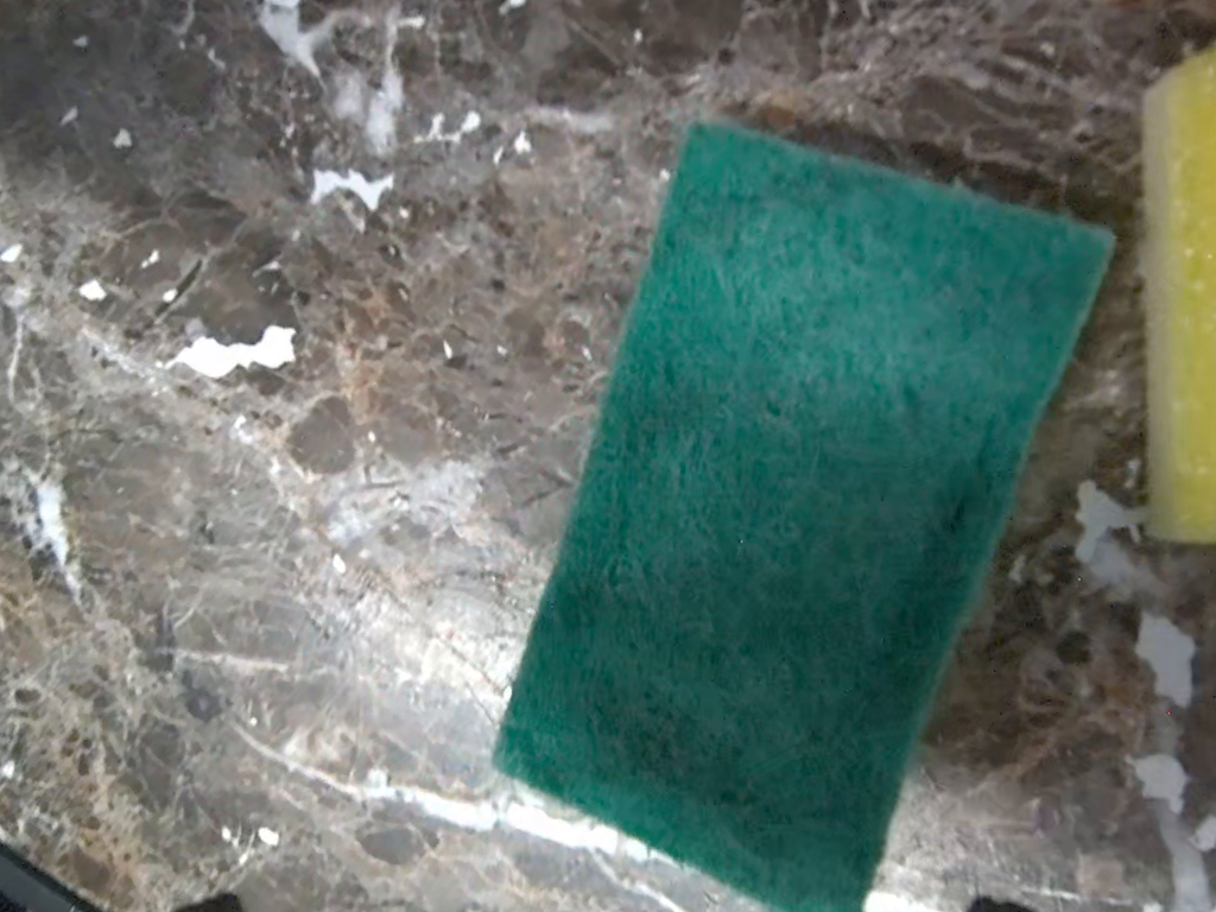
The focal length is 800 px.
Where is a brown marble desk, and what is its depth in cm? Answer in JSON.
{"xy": [204, 374], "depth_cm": 18.5}
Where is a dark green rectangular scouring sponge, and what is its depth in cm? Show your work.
Location: (798, 519)
Endpoints: (591, 441), (983, 589)
Size in pixels = √((983 − 591)² + (589 − 441)²) = 419 px
Actual size ≈ 6.9 cm
Depth = focal length × actual size / size in pixels = 800 × 6.9 / 419 = 13.2 cm
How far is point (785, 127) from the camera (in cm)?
15.0
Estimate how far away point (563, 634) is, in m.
0.148
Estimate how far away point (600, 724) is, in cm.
14.7
